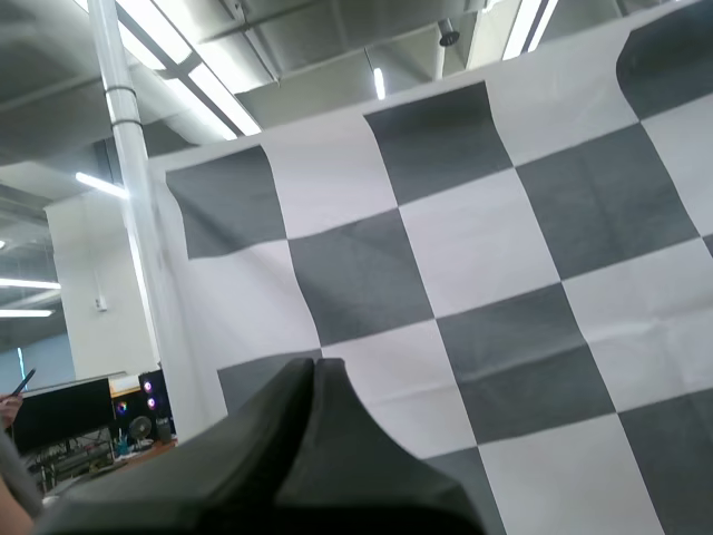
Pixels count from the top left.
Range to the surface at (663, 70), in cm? around 52.9 cm
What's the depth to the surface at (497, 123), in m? around 0.574 m
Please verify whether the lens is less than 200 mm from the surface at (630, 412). nope
